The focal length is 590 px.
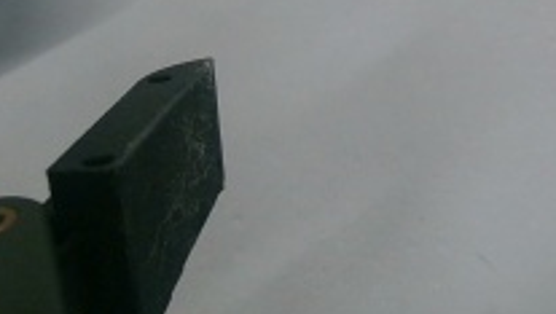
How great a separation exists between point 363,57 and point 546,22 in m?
0.071

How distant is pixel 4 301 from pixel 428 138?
0.146 m

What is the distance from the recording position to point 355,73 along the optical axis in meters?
0.196

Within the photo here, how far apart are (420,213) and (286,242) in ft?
0.139

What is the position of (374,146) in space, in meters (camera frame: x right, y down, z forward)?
(0.032, -0.004, 0.187)

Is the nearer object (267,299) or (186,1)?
(267,299)

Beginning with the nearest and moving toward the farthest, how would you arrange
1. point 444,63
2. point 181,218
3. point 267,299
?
1. point 181,218
2. point 267,299
3. point 444,63

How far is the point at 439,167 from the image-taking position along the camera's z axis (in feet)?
0.605

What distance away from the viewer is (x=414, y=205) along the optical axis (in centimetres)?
18.1

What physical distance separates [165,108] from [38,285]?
0.103ft

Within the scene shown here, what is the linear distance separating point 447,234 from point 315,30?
0.271 feet

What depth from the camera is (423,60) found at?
19.7cm

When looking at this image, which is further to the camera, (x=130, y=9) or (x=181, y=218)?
(x=130, y=9)

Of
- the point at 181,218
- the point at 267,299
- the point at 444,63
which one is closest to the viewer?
the point at 181,218

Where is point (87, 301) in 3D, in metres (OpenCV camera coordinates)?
(-0.024, 0.019, 0.082)

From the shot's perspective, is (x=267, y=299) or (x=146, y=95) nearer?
(x=146, y=95)

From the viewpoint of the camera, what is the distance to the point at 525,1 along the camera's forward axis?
204mm

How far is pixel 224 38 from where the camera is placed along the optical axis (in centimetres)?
20.2

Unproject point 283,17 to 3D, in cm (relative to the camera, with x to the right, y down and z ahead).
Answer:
(0.2, -4.9, 20.4)

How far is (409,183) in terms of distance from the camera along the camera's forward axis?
18.3 cm

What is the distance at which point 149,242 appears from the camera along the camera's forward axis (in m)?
0.084

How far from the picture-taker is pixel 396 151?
18.7 centimetres

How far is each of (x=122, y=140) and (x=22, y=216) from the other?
1.5cm
